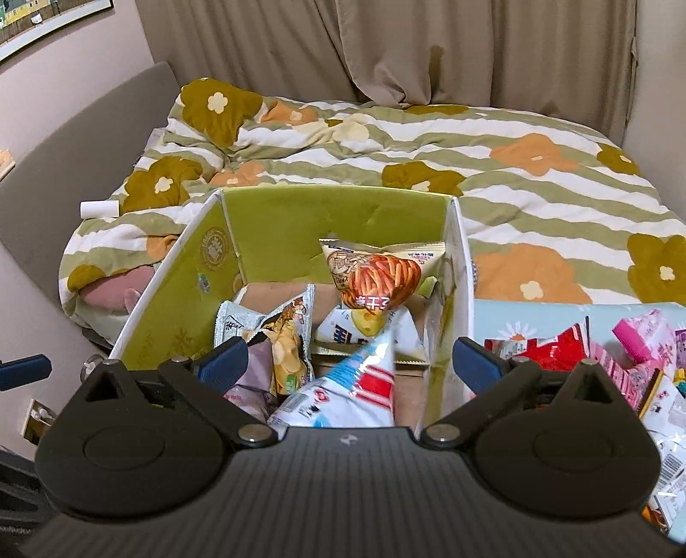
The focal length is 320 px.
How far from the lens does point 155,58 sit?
110.7cm

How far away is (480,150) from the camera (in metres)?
0.846

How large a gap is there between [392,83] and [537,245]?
857mm

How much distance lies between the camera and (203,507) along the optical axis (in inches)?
1.40

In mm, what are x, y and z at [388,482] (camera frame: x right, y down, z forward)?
(7, 36, 44)

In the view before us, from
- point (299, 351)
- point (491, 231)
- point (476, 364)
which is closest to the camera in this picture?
point (476, 364)

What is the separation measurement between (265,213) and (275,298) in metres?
0.101

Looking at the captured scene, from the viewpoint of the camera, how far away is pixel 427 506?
0.038 metres

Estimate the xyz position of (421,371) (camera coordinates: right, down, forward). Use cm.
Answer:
(7.0, 10.0, 28.5)

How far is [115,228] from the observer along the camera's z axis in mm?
662

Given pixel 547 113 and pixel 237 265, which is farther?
pixel 547 113

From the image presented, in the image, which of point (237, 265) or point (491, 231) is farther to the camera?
point (491, 231)

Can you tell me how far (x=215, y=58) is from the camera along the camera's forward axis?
113.5cm

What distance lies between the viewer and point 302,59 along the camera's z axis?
1145mm

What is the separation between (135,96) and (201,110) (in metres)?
0.421

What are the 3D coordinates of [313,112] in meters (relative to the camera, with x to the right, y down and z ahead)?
(-0.128, -0.582, 1.107)

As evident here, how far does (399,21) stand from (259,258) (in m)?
1.074

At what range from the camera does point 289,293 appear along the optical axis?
1.207 feet

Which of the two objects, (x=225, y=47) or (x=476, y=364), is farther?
(x=225, y=47)

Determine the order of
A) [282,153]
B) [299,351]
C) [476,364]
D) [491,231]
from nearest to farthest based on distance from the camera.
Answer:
[476,364], [299,351], [491,231], [282,153]

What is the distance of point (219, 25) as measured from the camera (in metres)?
1.012

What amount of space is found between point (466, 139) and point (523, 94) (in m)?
0.520

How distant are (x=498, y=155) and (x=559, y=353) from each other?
78.7 centimetres
